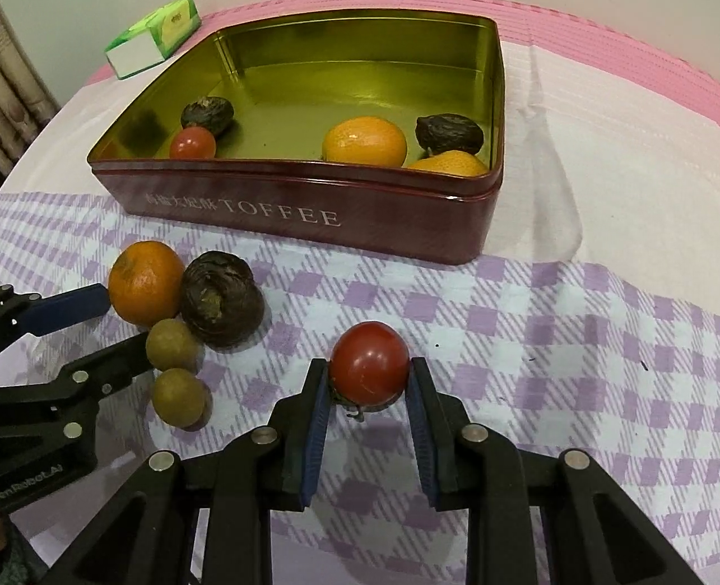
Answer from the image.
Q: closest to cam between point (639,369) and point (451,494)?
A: point (451,494)
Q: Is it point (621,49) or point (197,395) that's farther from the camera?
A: point (621,49)
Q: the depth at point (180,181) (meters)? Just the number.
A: 0.146
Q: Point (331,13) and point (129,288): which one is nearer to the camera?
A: point (129,288)
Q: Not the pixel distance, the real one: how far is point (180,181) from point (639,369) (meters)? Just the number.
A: 0.230
